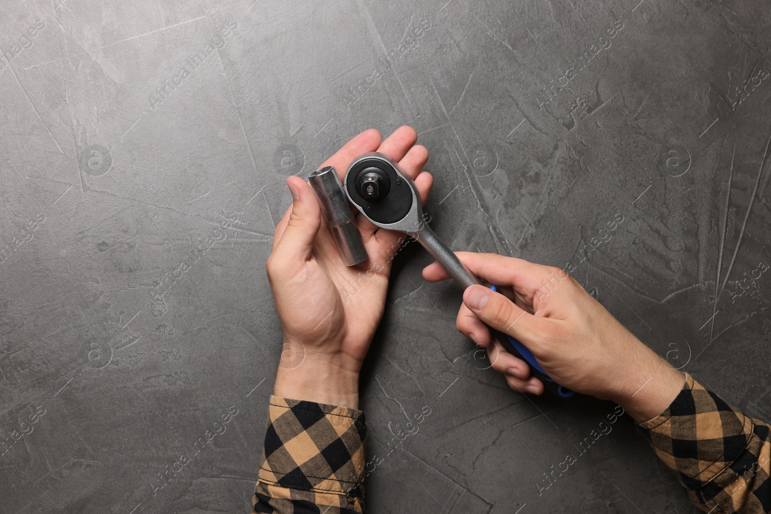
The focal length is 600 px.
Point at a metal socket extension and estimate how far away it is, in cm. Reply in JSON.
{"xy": [338, 214], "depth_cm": 45.9}
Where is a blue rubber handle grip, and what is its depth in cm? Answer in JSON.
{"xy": [530, 362], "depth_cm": 45.9}
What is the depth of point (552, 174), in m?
0.524
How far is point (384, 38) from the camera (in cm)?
52.2
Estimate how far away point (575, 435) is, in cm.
51.2
